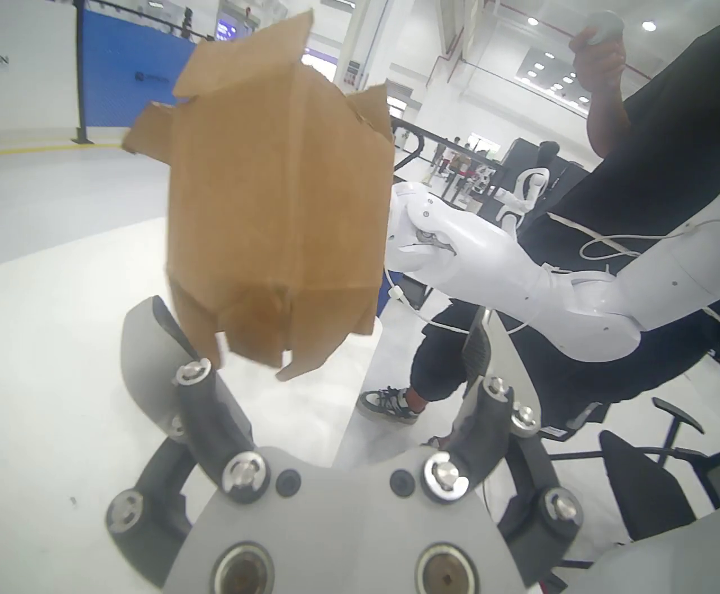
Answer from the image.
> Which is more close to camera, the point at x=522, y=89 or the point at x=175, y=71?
the point at x=175, y=71
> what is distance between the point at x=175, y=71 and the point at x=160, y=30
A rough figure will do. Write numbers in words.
thirty-seven centimetres
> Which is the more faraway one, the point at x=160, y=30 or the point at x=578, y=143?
the point at x=578, y=143
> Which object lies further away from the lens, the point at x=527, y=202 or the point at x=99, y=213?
the point at x=527, y=202
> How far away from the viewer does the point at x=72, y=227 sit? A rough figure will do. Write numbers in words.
one hundred forty-four centimetres
